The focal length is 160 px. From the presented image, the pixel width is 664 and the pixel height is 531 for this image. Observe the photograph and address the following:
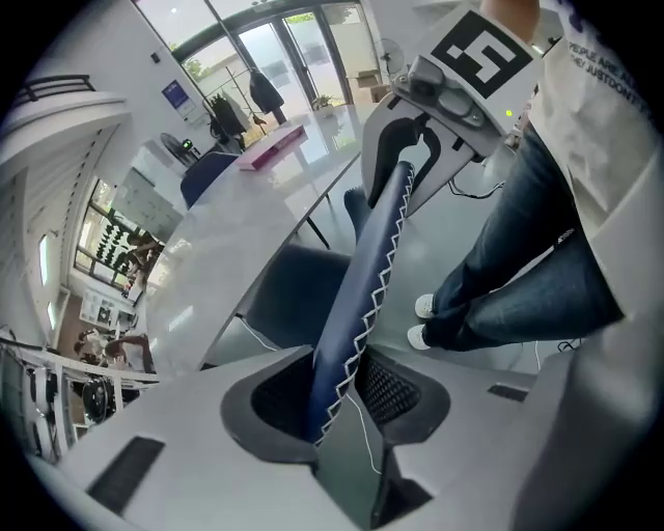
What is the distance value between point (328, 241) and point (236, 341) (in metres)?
1.078

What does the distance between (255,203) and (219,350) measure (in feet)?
4.445

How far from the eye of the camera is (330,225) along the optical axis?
1.231m

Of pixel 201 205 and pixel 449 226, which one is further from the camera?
pixel 449 226

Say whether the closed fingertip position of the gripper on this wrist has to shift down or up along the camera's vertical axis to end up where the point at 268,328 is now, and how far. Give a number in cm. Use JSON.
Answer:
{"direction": "down", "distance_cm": 16.7}

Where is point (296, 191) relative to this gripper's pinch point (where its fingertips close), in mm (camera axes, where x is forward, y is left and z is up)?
(183, 78, 208)

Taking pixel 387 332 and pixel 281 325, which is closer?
pixel 281 325

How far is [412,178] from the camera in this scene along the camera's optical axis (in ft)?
0.431

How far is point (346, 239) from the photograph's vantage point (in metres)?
1.134

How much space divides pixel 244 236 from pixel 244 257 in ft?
0.177

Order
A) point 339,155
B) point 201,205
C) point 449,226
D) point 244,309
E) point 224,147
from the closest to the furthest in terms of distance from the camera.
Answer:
1. point 339,155
2. point 201,205
3. point 449,226
4. point 244,309
5. point 224,147

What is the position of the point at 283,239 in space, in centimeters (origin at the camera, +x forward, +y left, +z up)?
(24.3, 7.6, 4.6)

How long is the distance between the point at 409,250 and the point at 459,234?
0.388m

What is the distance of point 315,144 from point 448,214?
1094 millimetres

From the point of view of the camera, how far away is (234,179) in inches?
18.39

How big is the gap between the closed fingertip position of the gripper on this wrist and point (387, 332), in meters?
0.829

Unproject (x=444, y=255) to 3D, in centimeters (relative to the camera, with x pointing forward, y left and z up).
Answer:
(87.3, -72.6, 7.8)

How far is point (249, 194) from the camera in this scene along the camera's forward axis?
0.363 m

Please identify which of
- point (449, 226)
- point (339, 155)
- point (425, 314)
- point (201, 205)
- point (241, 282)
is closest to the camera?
point (241, 282)

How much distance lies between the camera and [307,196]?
0.273 metres

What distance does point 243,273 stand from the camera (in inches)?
9.52

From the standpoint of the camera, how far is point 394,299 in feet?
2.870

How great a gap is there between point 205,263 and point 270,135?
1.958 ft

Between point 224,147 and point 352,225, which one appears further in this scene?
point 224,147

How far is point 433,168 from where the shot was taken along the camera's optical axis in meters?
0.113

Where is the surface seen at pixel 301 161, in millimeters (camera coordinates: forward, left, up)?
(352, 76, 274)

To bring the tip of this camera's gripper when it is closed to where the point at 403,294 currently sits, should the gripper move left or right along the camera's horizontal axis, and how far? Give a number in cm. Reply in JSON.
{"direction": "right", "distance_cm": 41.8}
